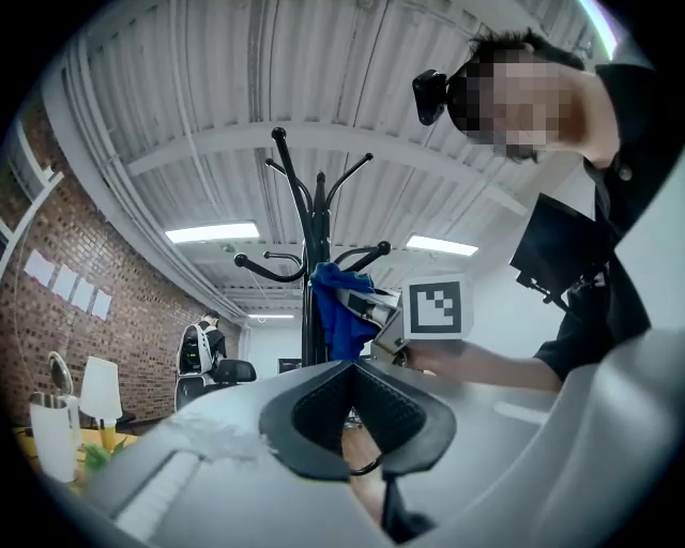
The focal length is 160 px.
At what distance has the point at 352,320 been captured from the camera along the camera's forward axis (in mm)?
231

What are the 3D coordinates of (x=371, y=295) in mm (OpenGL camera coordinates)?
(30, -22, -218)

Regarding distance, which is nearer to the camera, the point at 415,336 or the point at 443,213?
the point at 415,336

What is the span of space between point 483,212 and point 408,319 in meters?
3.17

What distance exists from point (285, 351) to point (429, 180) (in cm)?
532.2

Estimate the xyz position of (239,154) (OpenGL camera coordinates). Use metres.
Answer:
(-1.127, 1.279, -1.205)

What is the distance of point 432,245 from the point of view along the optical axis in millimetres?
1851

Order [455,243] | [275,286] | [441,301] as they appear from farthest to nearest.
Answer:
1. [275,286]
2. [455,243]
3. [441,301]

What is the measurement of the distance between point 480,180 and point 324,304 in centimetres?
222.5

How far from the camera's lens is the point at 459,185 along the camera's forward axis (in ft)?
5.72

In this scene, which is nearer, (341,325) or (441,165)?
(341,325)

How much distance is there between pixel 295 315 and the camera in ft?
15.01

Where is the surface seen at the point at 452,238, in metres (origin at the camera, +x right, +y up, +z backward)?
(1.943, 0.797, -2.723)

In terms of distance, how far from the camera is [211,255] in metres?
2.15

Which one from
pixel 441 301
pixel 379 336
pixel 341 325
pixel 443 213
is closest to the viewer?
pixel 441 301

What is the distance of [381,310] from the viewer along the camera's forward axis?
198mm

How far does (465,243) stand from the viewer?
1.88 meters

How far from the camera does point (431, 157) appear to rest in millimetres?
1207

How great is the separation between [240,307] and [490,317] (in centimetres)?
598.2

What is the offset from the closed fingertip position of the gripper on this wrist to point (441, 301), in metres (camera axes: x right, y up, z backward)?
(0.084, 0.032, -0.039)

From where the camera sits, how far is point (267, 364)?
419.9 cm

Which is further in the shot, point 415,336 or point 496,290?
point 496,290

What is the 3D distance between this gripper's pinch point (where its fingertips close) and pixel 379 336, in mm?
91

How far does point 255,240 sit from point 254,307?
2671 millimetres

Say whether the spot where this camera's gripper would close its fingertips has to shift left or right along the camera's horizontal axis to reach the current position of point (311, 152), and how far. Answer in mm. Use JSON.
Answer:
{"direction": "left", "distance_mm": 388}

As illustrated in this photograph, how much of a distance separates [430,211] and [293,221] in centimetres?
200.4

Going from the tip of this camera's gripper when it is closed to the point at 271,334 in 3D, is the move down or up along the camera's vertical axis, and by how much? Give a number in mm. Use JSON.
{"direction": "down", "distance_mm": 1647}
